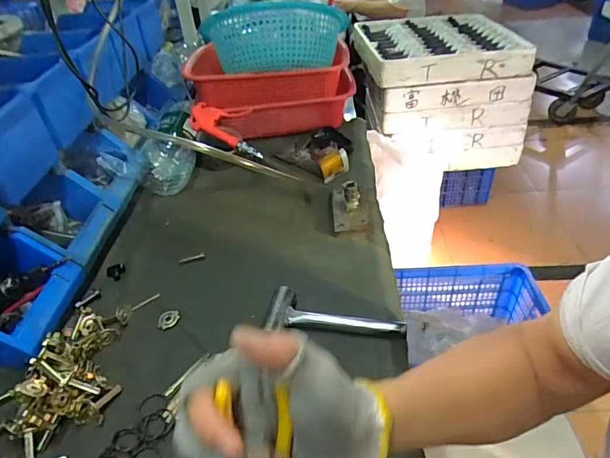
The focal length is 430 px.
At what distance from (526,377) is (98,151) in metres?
0.78

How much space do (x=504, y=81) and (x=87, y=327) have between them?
1590 mm

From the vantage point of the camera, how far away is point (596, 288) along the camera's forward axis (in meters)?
0.32

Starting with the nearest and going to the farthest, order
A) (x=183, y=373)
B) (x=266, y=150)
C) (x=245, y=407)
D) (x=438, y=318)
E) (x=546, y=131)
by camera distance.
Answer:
(x=245, y=407) → (x=183, y=373) → (x=266, y=150) → (x=438, y=318) → (x=546, y=131)

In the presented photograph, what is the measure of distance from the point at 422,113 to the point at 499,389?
1.34m

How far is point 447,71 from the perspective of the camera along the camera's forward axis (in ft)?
5.00

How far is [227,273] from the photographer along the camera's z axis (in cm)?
63.7

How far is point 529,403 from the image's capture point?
1.249ft

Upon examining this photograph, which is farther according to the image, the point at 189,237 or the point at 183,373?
the point at 189,237

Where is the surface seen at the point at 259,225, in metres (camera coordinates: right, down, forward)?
(-0.076, -0.005, 0.716)

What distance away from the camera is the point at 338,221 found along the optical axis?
2.319ft

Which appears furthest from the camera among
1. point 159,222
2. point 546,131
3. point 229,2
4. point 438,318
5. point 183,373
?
point 546,131

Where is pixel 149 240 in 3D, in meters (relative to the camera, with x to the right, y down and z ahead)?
(-0.269, 0.021, 0.748)

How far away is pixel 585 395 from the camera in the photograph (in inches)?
14.94

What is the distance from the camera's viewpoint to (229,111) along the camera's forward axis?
90.8 cm

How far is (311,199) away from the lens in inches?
30.85

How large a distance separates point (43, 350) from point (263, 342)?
0.42 m

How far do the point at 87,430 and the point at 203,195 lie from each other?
1.476ft

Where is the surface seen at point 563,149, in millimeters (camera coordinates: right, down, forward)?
(1453, -448, 2432)

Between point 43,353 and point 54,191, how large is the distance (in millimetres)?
319

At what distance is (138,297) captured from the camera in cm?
65.8

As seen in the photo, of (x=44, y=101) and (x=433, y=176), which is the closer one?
(x=44, y=101)

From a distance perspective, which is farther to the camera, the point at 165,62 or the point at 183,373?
the point at 165,62
